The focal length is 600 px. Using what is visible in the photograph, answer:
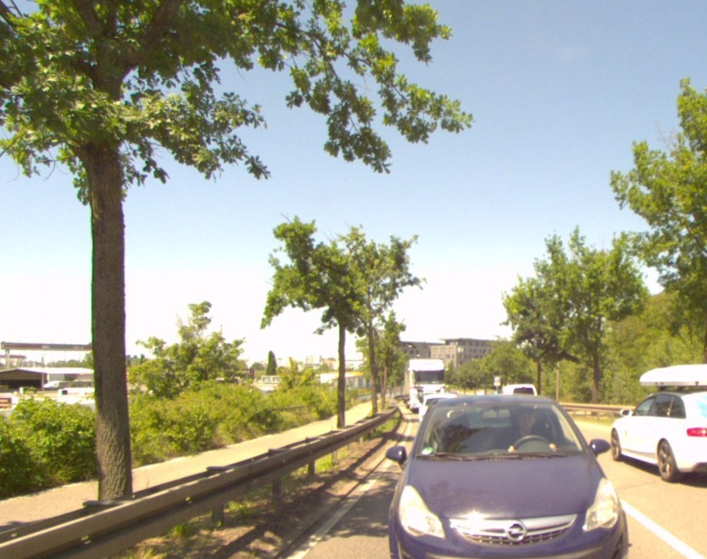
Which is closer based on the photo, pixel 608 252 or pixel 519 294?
pixel 608 252

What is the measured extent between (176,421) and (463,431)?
10.6 m

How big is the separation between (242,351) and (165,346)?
266cm

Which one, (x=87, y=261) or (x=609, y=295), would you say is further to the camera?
(x=609, y=295)

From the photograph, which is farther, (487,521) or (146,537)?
(146,537)

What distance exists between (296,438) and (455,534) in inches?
683

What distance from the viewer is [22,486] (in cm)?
957

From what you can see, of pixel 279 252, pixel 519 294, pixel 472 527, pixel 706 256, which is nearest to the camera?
pixel 472 527

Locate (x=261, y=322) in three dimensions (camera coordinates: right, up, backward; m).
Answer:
(-2.13, -1.14, -16.15)

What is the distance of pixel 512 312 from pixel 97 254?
37.1 metres

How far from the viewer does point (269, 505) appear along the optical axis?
838 cm

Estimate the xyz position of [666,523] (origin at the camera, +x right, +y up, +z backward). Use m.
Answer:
(3.62, -2.77, -6.03)

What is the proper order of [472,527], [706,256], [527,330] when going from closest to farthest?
[472,527] → [706,256] → [527,330]

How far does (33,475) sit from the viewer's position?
943cm

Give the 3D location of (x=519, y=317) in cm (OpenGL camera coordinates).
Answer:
(1164, -243, -4032)

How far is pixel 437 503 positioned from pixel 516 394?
1050 inches

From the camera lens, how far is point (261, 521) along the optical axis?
7191 mm

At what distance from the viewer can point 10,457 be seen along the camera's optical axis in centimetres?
981

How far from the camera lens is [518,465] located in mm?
5274

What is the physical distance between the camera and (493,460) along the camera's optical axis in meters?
6.17

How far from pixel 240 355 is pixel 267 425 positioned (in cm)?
394

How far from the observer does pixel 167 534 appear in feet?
15.7

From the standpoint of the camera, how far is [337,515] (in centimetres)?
796
